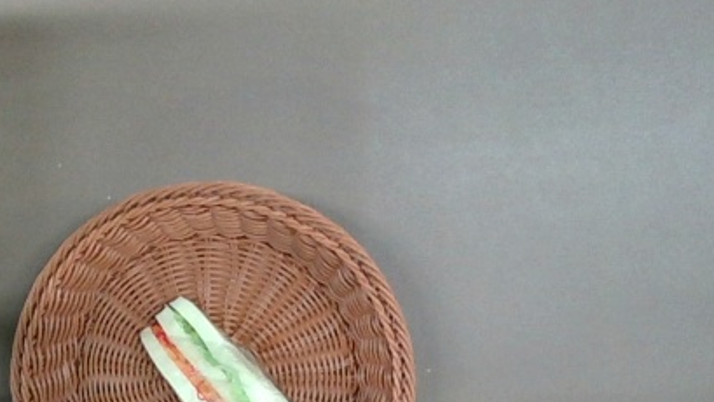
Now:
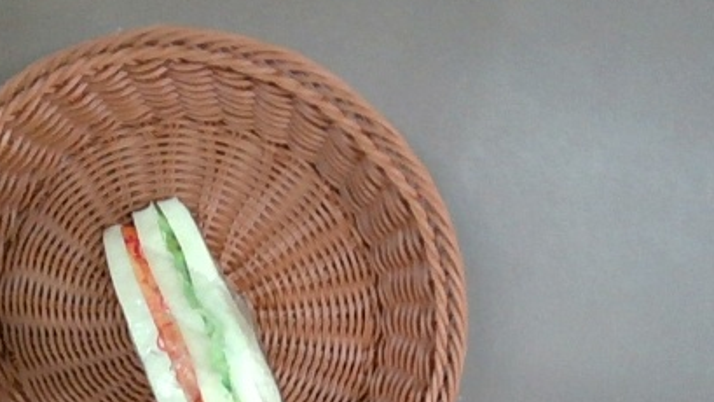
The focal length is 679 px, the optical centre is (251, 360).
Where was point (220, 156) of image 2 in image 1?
[202, 258]
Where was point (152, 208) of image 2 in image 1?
[167, 308]
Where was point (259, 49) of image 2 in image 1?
[204, 187]
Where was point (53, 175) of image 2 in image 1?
[94, 307]
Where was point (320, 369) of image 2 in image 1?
[318, 381]
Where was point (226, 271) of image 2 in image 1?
[230, 334]
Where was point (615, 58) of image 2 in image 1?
[449, 103]
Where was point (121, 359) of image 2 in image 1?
out of view
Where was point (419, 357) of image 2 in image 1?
[381, 350]
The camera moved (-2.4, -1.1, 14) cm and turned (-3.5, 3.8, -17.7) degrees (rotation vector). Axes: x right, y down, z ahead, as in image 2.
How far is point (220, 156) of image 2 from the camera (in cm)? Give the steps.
Match in image 1: (202, 258)
Lens distortion: small
Without the rotation = (202, 258) rotated by (3.5, -3.8, 17.7) degrees = (197, 198)
Parallax in y = 198 − 156 = 42 px
Pixels from centre = 198 − 360 = -162 px
Depth = (focal length × move down − pixels from centre × move ahead) ÷ parallax = (679 × (-1.1) − (-162) × 14) ÷ 42 = (-746.9 − (-2268)) ÷ 42 = 1521.1 ÷ 42 = 36.2 cm
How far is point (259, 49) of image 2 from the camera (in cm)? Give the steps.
Match in image 1: (204, 187)
Lens distortion: small
Without the rotation = (204, 187) rotated by (3.5, -3.8, 17.7) degrees = (221, 129)
Parallax in y = 129 − 49 = 80 px
Pixels from centre = 129 − 360 = -231 px
Depth = (focal length × move down − pixels from centre × move ahead) ÷ parallax = (679 × (-1.1) − (-231) × 14) ÷ 80 = (-746.9 − (-3234)) ÷ 80 = 2487.1 ÷ 80 = 31.1 cm
